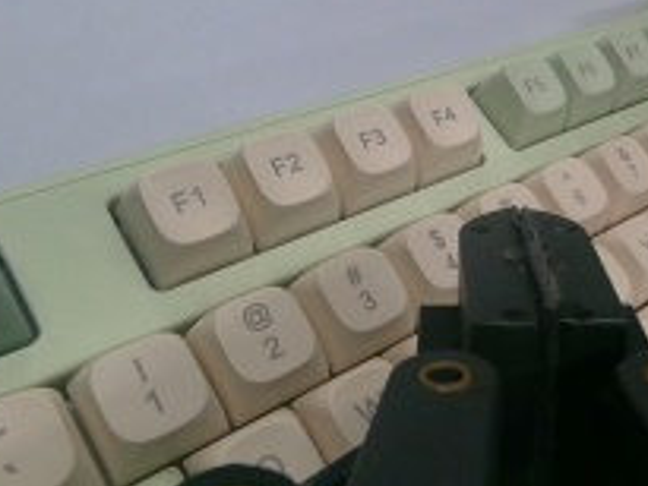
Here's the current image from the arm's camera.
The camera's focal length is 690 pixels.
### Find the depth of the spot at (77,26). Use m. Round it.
Around 0.20 metres.

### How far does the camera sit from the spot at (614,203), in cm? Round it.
Depth: 15 centimetres.

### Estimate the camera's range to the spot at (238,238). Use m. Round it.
That's 0.12 metres.

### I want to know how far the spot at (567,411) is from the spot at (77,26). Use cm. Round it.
17 centimetres or so.

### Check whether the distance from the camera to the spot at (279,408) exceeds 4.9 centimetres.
yes

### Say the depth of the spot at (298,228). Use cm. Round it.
Its depth is about 13 centimetres.

